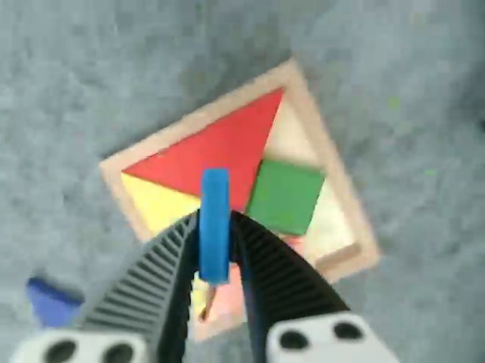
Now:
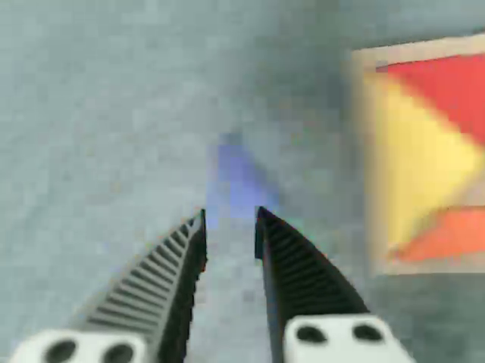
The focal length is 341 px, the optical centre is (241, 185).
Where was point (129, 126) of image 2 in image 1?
out of view
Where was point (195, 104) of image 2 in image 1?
[24, 233]
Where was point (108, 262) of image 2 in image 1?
out of view
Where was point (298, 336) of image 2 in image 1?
on the gripper
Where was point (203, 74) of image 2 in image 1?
[17, 207]
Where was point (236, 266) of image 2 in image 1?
hidden
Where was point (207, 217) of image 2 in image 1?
hidden
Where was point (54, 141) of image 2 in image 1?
out of view
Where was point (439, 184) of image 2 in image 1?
hidden
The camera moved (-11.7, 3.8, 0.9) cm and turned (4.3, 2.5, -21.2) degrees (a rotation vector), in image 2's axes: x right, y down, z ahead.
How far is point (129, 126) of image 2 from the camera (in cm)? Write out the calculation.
Match in image 1: out of view, so can't triangulate
Estimated depth: about 19.4 cm
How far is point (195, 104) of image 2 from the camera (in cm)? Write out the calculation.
Match in image 1: (24, 233)
Lens distortion: small
Corrected for the turn = (24, 233) rotated by (-4.3, -2.5, 21.2) degrees = (-6, 173)
Parallax in x = -6 - 195 = -201 px
Pixels from centre = -6 - 241 = -247 px
Depth = (focal length * move right - pixels from centre * move ahead) / parallax = (341 * (-11.7) - (-247) * 0.9) / (-201) = (-3989.7 - (-222.3)) / (-201) = -3767.4 / (-201) = 18.7 cm
